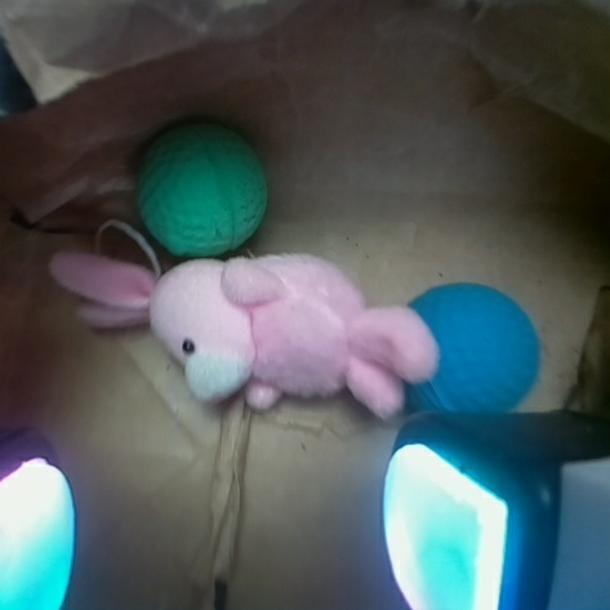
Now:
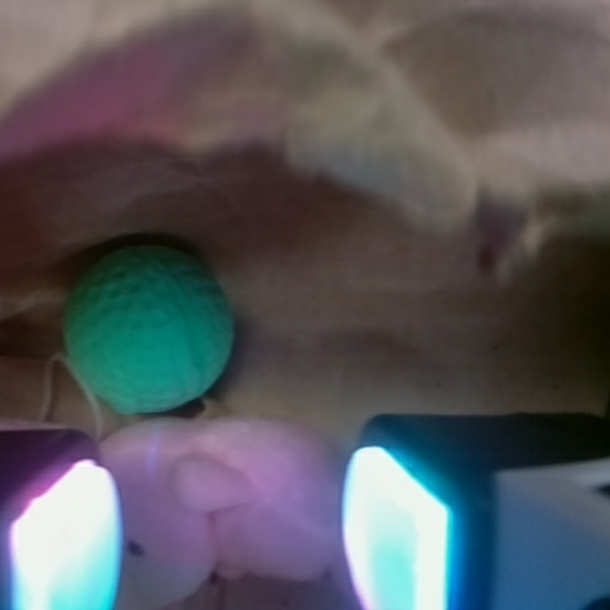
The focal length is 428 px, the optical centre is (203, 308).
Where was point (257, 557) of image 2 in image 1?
[288, 350]
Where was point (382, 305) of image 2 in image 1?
[396, 193]
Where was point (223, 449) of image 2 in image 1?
[264, 260]
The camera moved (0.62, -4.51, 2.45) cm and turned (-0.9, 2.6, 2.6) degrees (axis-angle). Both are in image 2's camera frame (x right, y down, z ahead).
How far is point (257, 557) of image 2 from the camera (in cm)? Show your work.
Same point in image 1: (288, 350)
Lens distortion: too large to triangulate
Estimated depth ≈ 8.9 cm
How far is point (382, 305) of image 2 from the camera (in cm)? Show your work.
Same point in image 1: (396, 193)
Lens distortion: small
With the camera's turn undone = (396, 193) rotated by (0.9, -2.6, -2.6) degrees = (368, 180)
Shift in y = 180 - 305 = -125 px
Pixels from centre = 180 - 308 = -128 px
Depth = (focal length × move down - pixels from centre × move ahead) / shift = (428 × (-4.51) - (-128) × 2.45) / (-125) = (-1930.28 - (-313.6)) / (-125) = -1616.68 / (-125) = 12.9 cm
